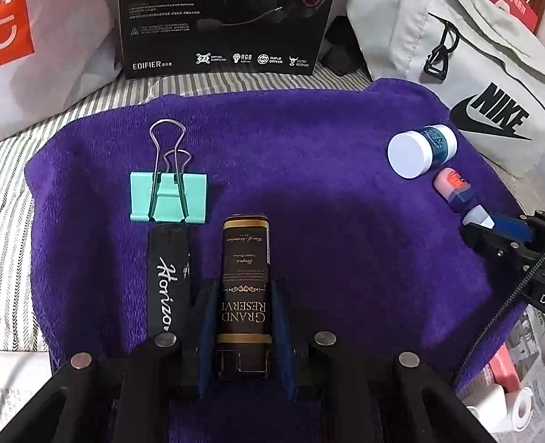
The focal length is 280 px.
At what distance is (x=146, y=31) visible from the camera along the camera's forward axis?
0.192m

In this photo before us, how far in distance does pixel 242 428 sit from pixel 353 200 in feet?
0.482

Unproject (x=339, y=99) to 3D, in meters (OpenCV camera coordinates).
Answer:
(0.055, -0.095, 0.202)

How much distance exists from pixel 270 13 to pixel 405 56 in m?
0.146

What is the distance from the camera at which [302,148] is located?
19.8 centimetres

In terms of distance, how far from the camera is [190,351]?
0.240ft

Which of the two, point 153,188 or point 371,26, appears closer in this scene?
point 153,188

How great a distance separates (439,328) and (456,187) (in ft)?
0.374

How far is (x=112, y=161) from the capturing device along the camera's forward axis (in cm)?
14.1

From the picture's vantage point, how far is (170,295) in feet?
0.363

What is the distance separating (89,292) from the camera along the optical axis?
0.322 ft

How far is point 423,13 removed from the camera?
0.194 meters

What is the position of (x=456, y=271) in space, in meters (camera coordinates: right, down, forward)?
(0.130, 0.035, 0.163)

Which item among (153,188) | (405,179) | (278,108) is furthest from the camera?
(405,179)

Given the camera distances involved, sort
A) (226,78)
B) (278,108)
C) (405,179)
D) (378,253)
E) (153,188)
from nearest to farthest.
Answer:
(153,188), (378,253), (278,108), (405,179), (226,78)

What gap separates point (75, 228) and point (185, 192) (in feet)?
0.194

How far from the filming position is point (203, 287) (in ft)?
0.367

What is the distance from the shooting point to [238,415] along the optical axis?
97 mm

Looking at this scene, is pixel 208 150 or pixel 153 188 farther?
pixel 208 150

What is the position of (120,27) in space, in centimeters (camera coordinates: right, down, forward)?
(-13.3, -17.7, 17.8)

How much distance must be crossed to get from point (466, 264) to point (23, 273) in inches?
11.49

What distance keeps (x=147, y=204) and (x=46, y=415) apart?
0.371 feet

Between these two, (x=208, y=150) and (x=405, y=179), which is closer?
(x=208, y=150)
